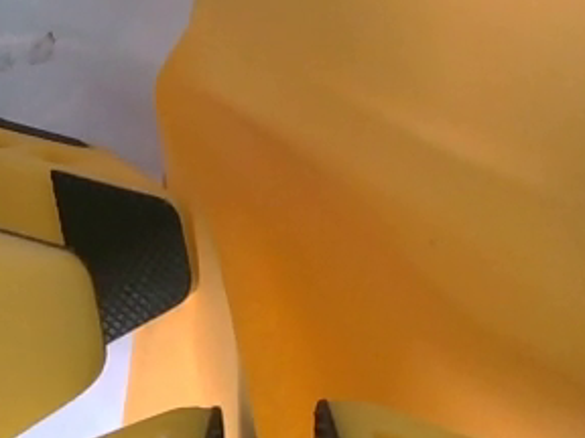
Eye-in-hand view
If you measured from the camera, would the spot at [189, 71] or the spot at [521, 313] be closer? Use a full sentence. Measured from the camera, the closer of the spot at [189, 71] and the spot at [521, 313] is the spot at [521, 313].
What's the camera depth reading for the spot at [569, 86]? No need to be exact. Use a full sentence. Judging by eye, the spot at [569, 86] is 0.10 meters from the camera.
How far from the camera would you say the spot at [51, 307] is? No need to be exact. Use a full sentence. Relative to the camera, the spot at [51, 307] sits at a depth of 0.08 meters.
Which object lies further away from the lens, the spot at [13, 382] or the spot at [39, 230]? Use a full sentence. Between the spot at [13, 382] and the spot at [39, 230], the object deeper in the scene is the spot at [39, 230].
